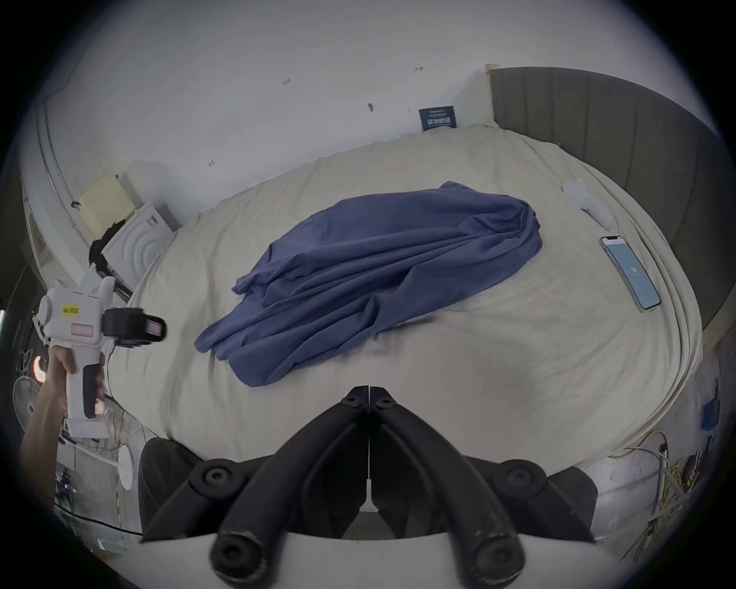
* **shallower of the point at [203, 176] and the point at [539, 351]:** point at [539, 351]
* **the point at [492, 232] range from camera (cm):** 27.4
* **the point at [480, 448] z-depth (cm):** 14.4
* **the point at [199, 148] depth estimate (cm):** 84.6
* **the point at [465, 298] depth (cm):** 23.8
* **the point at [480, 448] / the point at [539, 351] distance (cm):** 11.2
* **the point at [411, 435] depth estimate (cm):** 6.5
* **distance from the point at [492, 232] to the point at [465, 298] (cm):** 12.1
